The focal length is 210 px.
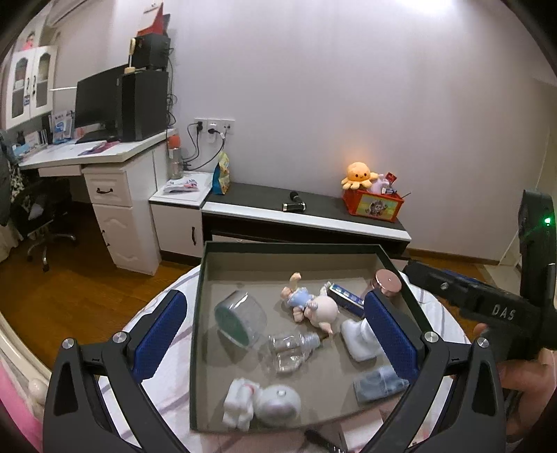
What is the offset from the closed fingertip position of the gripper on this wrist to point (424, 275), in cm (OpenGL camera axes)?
(10.8, 0.2, 0.7)

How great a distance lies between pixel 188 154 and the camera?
1.205 metres

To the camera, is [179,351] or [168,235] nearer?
[179,351]

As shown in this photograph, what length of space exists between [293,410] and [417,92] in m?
1.545

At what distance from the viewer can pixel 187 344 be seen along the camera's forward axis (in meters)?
0.211

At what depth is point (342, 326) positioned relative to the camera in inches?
9.38

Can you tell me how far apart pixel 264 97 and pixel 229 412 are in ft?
4.131

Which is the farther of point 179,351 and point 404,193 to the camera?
point 404,193

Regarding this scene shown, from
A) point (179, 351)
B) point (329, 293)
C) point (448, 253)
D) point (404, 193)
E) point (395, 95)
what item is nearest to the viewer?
point (179, 351)

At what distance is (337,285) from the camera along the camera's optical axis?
0.963ft

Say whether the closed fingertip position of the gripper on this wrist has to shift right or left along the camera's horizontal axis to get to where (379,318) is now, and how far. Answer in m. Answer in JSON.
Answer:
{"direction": "right", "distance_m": 0.051}

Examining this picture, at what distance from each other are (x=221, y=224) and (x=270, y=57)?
960 mm

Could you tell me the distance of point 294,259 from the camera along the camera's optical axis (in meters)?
0.313

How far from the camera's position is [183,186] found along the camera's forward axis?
107.0 cm

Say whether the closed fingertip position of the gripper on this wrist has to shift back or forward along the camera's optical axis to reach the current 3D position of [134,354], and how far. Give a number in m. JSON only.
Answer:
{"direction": "back", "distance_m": 0.075}

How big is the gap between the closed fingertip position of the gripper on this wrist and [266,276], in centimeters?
18.7

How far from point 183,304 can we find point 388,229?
1.233m

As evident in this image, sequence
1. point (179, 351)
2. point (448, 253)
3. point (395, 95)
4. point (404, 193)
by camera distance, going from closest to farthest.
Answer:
point (179, 351) < point (395, 95) < point (404, 193) < point (448, 253)

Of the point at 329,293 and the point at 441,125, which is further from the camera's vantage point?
the point at 441,125

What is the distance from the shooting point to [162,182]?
3.584 feet

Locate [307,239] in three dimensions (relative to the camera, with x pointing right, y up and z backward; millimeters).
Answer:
(172, -51, -1093)

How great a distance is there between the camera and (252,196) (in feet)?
3.891

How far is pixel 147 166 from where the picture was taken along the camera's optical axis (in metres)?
0.902

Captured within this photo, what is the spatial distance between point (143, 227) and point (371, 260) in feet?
3.449

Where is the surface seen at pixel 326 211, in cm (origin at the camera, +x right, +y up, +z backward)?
(29.0, 10.1, -116.2)

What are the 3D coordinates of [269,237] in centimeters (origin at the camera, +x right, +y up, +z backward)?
(-2.2, -4.0, -110.3)

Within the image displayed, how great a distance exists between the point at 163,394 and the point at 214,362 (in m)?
0.072
